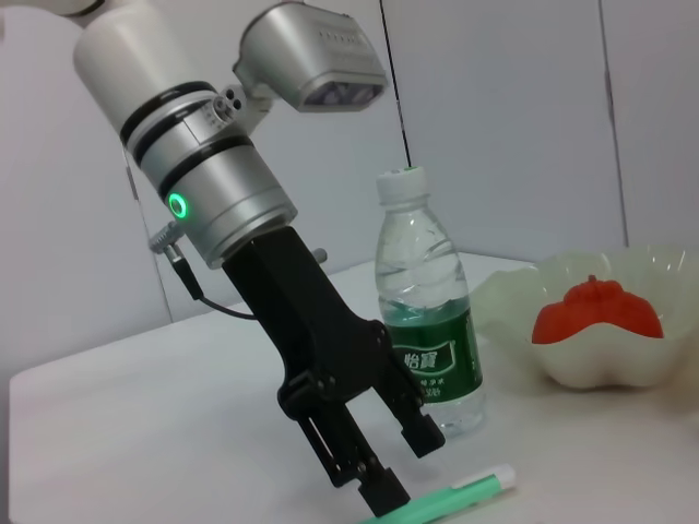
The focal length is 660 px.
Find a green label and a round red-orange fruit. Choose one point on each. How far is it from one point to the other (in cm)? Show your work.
Green label: pixel (426, 329), depth ≈ 41.8 cm
Round red-orange fruit: pixel (600, 311), depth ≈ 45.4 cm
Gap in the image plane ≈ 12.2 cm
Depth gap = 45.4 - 41.8 = 3.6 cm
Straight-line distance = sqrt(gap in the image plane^2 + depth gap^2) = sqrt(12.2^2 + 3.6^2) = 12.7 cm
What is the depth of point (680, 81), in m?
0.57
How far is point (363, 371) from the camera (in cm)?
33.2
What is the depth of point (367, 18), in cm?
94.2
